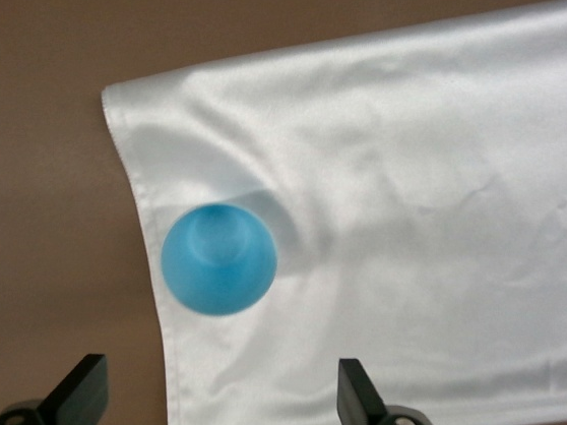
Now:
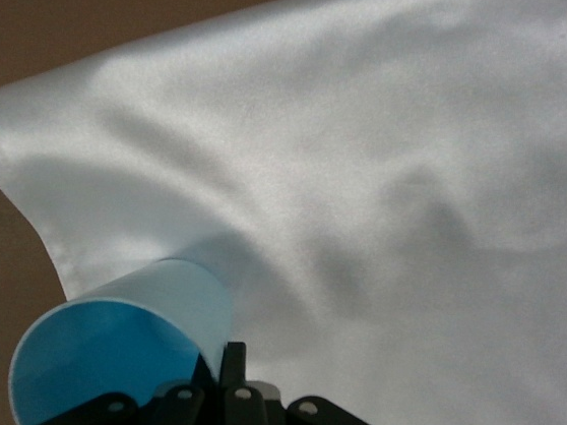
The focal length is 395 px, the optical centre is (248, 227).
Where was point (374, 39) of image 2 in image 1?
[348, 73]
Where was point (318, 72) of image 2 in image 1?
[315, 90]
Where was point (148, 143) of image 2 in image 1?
[211, 123]
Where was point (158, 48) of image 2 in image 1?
[223, 67]
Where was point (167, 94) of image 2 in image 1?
[226, 94]
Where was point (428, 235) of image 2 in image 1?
[375, 193]
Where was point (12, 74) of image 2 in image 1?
[126, 75]
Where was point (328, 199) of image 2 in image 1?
[316, 166]
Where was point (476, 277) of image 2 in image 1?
[403, 221]
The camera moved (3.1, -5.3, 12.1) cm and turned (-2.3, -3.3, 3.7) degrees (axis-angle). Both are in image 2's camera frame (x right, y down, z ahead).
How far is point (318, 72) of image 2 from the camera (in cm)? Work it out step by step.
Match in image 1: (315, 90)
Lens distortion: small
Without the rotation = (315, 90) rotated by (2.3, 3.3, -3.7) degrees = (330, 65)
Disparity in x = 330 - 318 = 12 px
Pixels from centre = 330 - 248 = 82 px
Depth = (focal length * move right - pixels from centre * move ahead) / disparity = (395 * 3.1 - 82 * 12.1) / 12 = (1224.5 - 992.2) / 12 = 232.3 / 12 = 19.4 cm
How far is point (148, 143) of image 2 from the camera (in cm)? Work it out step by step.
Match in image 1: (211, 123)
Lens distortion: small
Without the rotation = (211, 123) rotated by (2.3, 3.3, -3.7) degrees = (226, 108)
Disparity in x = 226 - 148 = 78 px
Pixels from centre = 226 - 248 = -22 px
Depth = (focal length * move right - pixels from centre * move ahead) / disparity = (395 * 3.1 - (-22) * 12.1) / 78 = (1224.5 - (-266.2)) / 78 = 1490.7 / 78 = 19.1 cm
